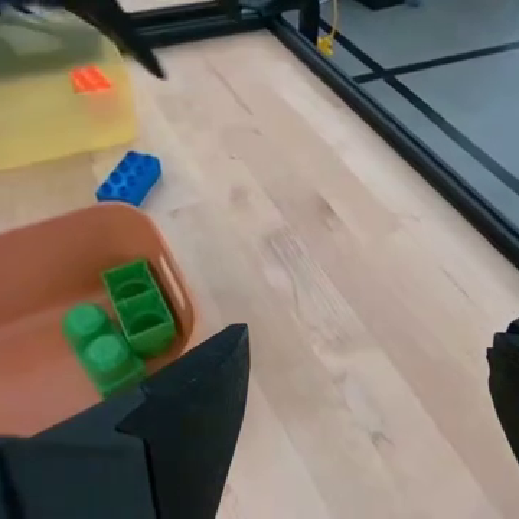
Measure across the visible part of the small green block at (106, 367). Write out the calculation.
Physical size ≈ 3.0 cm
Endpoints: (91, 379), (131, 350)
Apparent size = √((131 - 91)² + (379 - 350)²) = 49 px
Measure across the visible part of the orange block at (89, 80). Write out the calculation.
Physical size ≈ 4.1 cm
Endpoints: (71, 80), (107, 80)
Apparent size = 107 - 71 = 36 px
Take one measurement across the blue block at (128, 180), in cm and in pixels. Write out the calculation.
Physical size ≈ 3.6 cm
Endpoints: (114, 168), (146, 195)
Apparent size = √((146 - 114)² + (195 - 168)²) = 42 px
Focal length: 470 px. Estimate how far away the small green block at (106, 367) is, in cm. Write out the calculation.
Depth = focal length · physical size / apparent size = 470 · 3.0 / 49 = 28.8 cm
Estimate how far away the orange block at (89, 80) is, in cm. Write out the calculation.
Depth = focal length · physical size / apparent size = 470 · 4.1 / 36 = 53.5 cm
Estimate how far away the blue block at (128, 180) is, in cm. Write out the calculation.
Depth = focal length · physical size / apparent size = 470 · 3.6 / 42 = 40.3 cm
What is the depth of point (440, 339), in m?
0.365
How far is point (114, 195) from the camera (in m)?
0.408
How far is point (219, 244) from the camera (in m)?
0.410
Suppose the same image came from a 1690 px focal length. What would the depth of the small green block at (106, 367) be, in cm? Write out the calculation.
Depth = focal length · physical size / apparent size = 1690 · 3.0 / 49 = 103.5 cm
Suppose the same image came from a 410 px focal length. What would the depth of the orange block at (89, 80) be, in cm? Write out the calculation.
Depth = focal length · physical size / apparent size = 410 · 4.1 / 36 = 46.7 cm
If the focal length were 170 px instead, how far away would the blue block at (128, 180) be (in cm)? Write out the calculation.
Depth = focal length · physical size / apparent size = 170 · 3.6 / 42 = 14.6 cm
